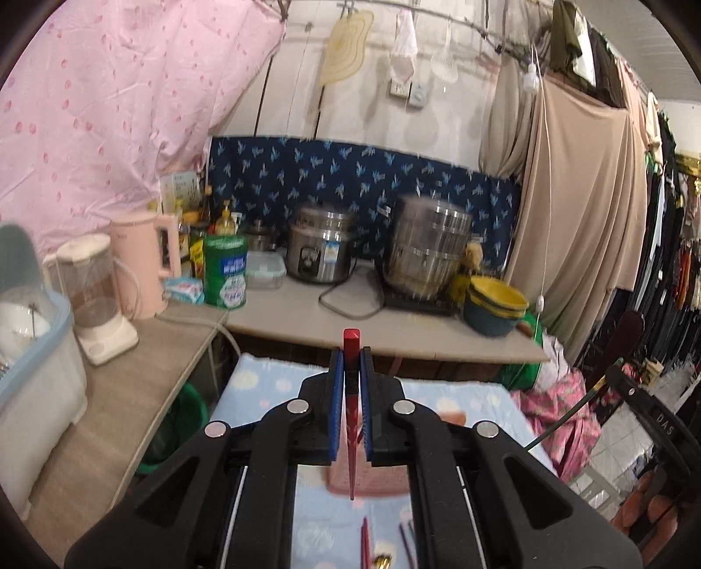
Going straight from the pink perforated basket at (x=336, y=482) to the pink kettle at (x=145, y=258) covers 58 cm.
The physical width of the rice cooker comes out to 22 cm.
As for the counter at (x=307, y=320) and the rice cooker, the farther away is the rice cooker.
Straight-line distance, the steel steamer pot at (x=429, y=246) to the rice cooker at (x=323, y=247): 34 cm.
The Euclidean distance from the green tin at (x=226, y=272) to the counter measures 26 cm.
